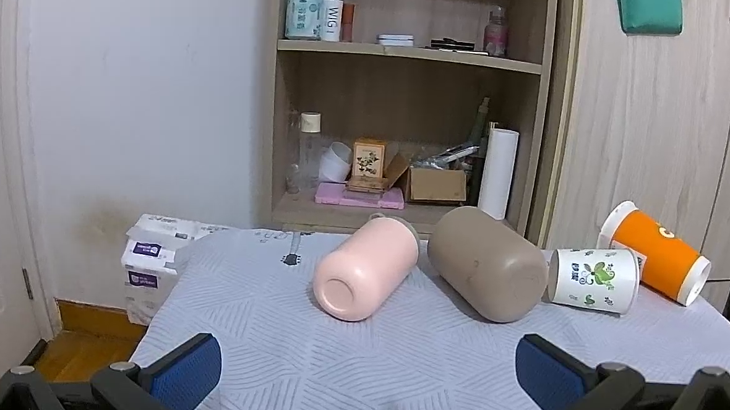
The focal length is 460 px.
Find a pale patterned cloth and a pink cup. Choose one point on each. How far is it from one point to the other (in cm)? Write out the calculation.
Pale patterned cloth: at (296, 375), depth ~ 30.4 cm
Pink cup: at (364, 269), depth ~ 35.8 cm
Offset in the image plane ~ 8.3 cm
Depth offset = 35.8 - 30.4 = 5.4 cm
Distance = sqrt(offset in the image plane**2 + depth offset**2) = sqrt(8.3**2 + 5.4**2) = 9.9 cm
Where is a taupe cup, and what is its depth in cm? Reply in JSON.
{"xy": [488, 269], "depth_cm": 36.8}
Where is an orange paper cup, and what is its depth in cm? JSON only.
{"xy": [658, 251], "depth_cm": 44.6}
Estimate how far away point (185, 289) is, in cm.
39.1
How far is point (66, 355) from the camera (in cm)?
124.1
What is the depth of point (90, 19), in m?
0.99
